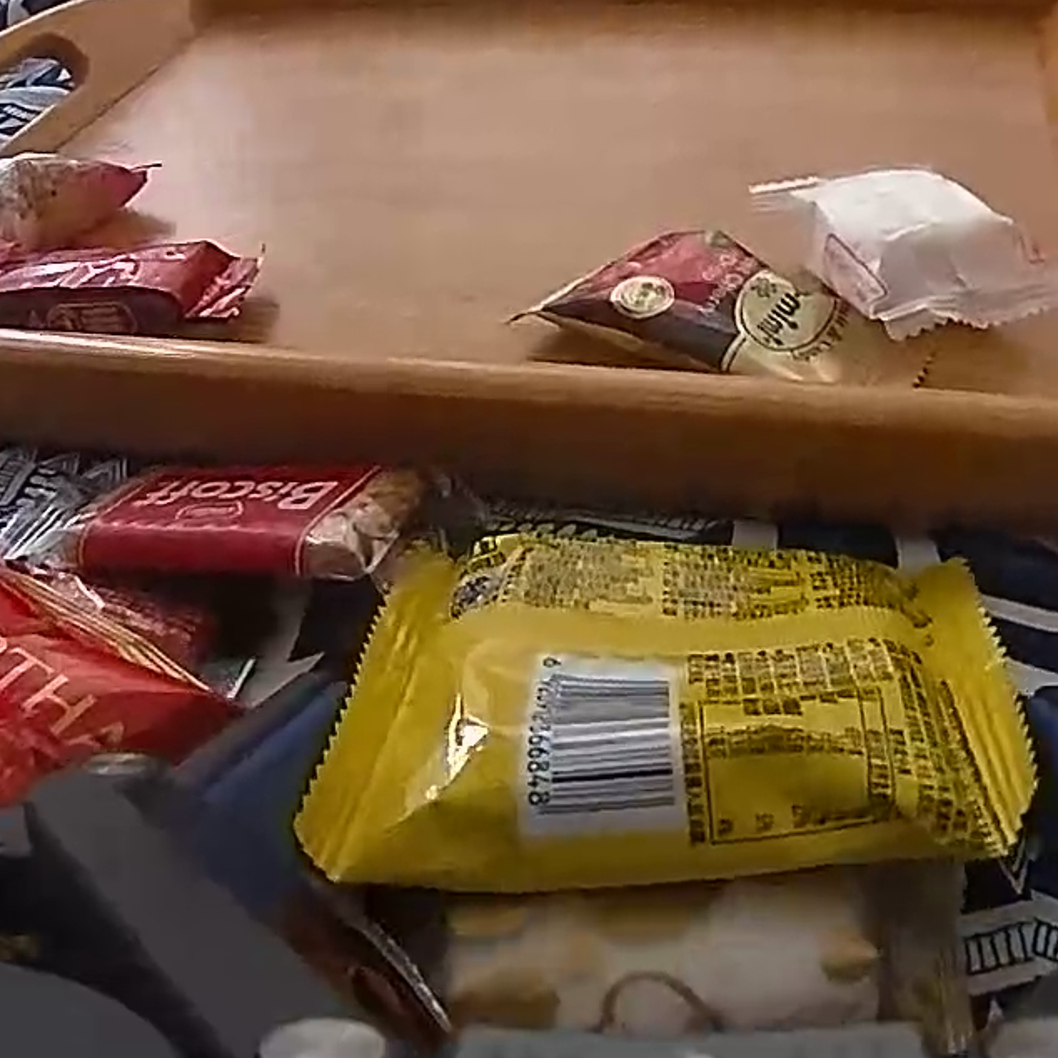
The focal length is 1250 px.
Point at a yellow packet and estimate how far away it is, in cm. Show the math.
Position in the image: (563, 713)
Edge pixels: (344, 712), (1020, 712)
Size in pixels = 1020 − 344 = 676 px
Actual size ≈ 7.2 cm
Distance from the camera = focal length × actual size ÷ size in pixels = 1250 × 7.2 ÷ 676 = 13.3 cm
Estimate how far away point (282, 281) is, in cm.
26.8
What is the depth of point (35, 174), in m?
0.270
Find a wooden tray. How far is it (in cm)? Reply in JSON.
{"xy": [434, 141], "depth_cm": 32.2}
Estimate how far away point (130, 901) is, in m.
0.067
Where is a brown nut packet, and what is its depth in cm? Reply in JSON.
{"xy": [693, 299], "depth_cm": 22.6}
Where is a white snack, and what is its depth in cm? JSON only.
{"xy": [906, 246], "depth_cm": 22.8}
